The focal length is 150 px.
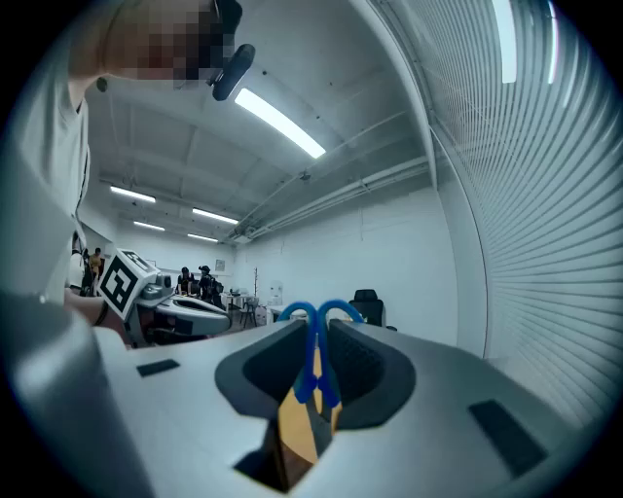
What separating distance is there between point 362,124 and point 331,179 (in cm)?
129.9

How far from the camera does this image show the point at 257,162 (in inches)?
114.03

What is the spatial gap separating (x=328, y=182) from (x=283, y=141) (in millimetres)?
1274

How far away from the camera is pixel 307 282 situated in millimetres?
3318

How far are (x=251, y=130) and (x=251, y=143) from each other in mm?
273

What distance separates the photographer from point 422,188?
6.353 feet

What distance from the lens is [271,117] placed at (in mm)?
1261

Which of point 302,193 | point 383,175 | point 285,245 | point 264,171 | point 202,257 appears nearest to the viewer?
point 383,175

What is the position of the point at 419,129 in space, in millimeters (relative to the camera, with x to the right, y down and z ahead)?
(1230, -1413, 1247)

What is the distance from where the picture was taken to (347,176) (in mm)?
2829

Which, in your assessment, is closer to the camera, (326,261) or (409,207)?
(409,207)

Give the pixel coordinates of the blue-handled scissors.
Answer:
(316, 361)

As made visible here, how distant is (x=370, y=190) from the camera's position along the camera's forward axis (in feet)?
7.284

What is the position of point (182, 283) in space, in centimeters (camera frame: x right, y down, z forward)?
(-359.3, 95.1, 312.0)

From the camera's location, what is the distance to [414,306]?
172.6 centimetres

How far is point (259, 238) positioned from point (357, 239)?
415.6 centimetres

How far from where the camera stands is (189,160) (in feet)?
8.172

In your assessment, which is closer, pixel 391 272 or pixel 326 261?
pixel 391 272
